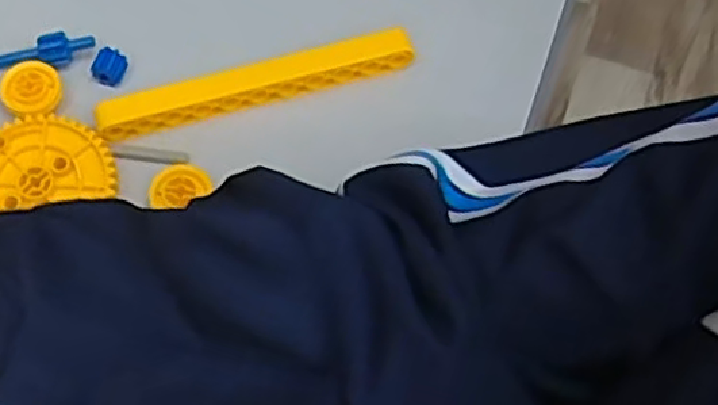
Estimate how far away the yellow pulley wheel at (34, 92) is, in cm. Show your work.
Endpoints: (0, 89), (63, 89)
Actual span ≈ 3.5 cm
Span in pixels = 63 − 0 = 63 px
Focal length ≈ 830 px
Distance from the camera = focal length × actual span ÷ span in pixels = 830 × 3.5 ÷ 63 = 46.1 cm
